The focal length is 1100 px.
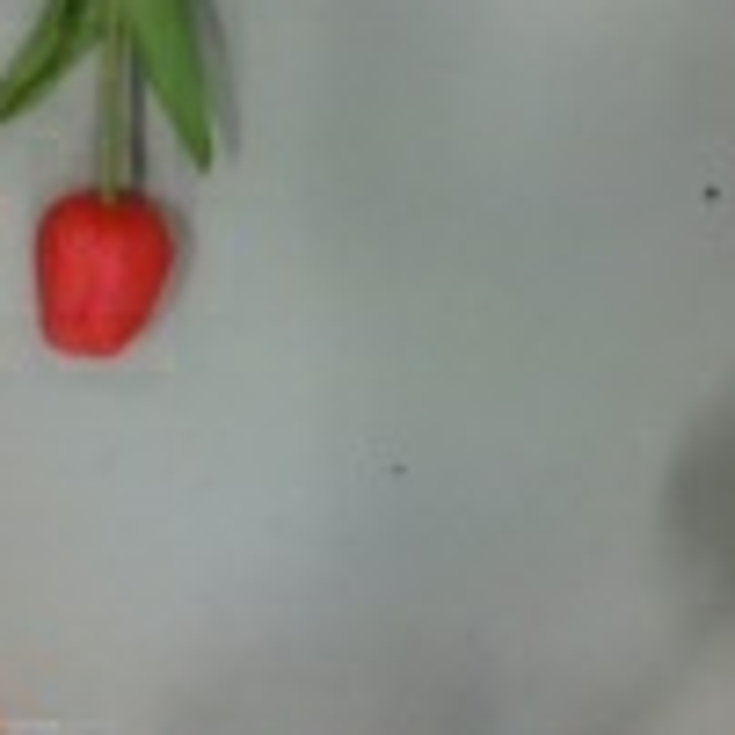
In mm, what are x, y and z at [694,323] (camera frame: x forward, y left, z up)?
(309, -93, 12)

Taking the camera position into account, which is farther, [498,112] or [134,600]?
[134,600]

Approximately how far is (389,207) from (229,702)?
0.616 feet

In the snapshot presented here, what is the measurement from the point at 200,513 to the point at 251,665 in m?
0.06

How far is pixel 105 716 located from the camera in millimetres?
391

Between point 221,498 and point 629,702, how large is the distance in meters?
0.15

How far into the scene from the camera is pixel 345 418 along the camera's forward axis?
33.1 centimetres

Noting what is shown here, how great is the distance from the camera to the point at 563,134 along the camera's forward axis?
28.8 centimetres

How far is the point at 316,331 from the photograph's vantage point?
0.32m

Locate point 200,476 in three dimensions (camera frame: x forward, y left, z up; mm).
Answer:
(343, 52, -34)

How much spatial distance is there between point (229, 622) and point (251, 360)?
3.85 inches

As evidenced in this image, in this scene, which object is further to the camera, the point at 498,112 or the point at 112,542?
the point at 112,542

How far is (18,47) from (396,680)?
0.751 ft

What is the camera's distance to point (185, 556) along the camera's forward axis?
35.7cm

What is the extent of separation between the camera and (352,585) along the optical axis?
358mm

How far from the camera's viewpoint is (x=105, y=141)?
11.74 inches

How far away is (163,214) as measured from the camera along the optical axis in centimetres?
30.6

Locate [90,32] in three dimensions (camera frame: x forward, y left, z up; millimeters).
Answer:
(284, 69, 84)

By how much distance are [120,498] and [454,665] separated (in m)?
0.12

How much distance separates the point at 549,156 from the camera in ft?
0.95
